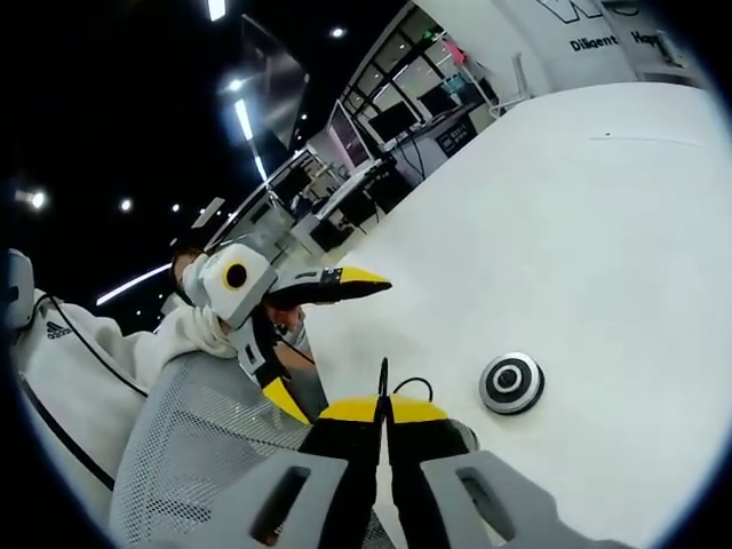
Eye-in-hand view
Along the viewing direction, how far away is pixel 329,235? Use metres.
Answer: Close to 3.919 m.
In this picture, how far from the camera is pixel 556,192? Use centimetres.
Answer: It's about 23.1 cm away.
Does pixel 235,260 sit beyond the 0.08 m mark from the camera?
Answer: yes
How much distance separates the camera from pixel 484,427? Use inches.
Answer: 5.1 in.
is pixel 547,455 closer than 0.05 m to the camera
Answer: no
